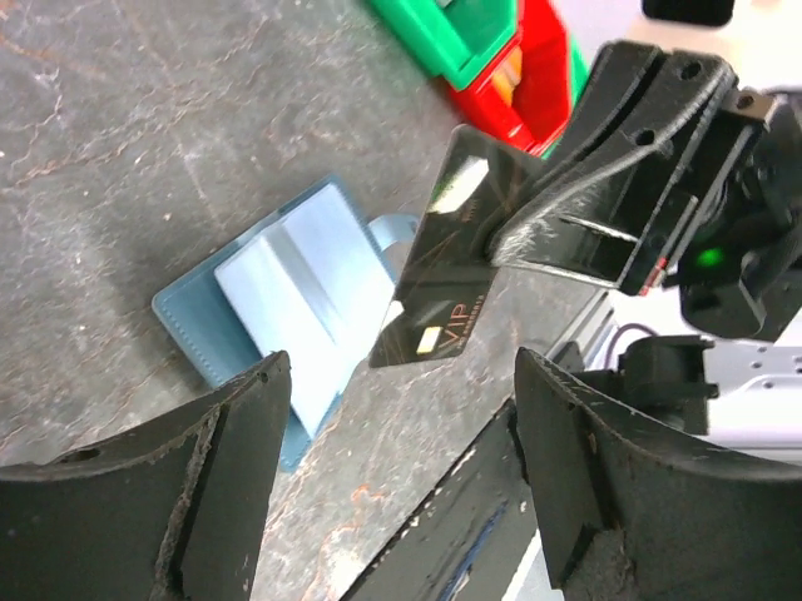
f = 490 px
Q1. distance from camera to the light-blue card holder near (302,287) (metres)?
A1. 0.269 metres.

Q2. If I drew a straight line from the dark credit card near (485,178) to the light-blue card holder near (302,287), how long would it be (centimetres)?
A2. 13.8 centimetres.

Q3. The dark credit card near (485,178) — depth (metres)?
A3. 0.165 metres.

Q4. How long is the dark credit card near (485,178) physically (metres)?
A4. 0.082 metres.

